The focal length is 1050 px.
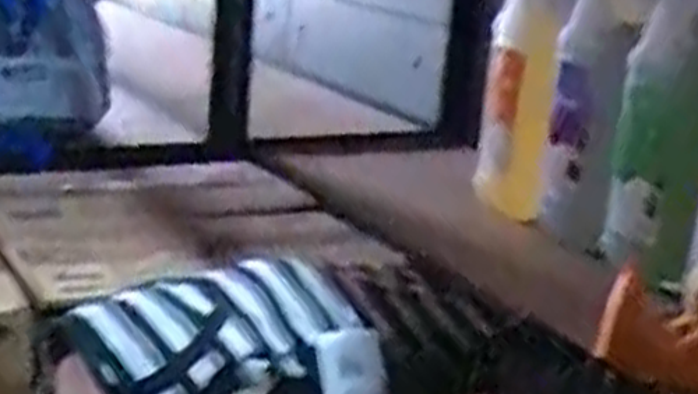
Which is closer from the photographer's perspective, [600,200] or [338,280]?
[338,280]

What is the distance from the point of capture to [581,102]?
49.50 inches

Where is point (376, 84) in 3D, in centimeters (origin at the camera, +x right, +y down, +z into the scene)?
(4.8, -19.6, 184.4)

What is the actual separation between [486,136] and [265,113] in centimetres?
42.6

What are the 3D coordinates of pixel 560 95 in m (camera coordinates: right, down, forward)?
(0.260, -0.124, 1.297)

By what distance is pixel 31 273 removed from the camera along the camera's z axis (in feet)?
3.305

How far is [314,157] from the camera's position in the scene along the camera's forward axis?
5.722ft

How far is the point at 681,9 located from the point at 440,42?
0.854 meters

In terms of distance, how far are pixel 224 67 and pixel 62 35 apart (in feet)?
0.863

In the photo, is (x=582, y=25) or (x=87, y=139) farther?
(x=87, y=139)

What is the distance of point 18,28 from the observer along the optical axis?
4.377 feet

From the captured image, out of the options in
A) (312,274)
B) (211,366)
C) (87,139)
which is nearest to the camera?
(211,366)

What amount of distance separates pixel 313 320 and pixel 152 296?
13.8cm

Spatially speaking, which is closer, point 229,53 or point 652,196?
point 652,196

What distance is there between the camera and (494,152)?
4.551 ft

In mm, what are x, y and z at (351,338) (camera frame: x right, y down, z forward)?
(2, 108, 804)

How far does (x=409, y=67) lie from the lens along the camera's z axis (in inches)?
75.90

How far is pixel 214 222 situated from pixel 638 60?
52.2 cm

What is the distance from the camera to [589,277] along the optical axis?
121.8 cm

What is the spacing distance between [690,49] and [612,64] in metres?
0.103

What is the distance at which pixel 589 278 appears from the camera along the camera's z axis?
3.994ft

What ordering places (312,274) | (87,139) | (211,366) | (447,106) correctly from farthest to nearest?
(447,106), (87,139), (312,274), (211,366)

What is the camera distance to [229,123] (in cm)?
164.9
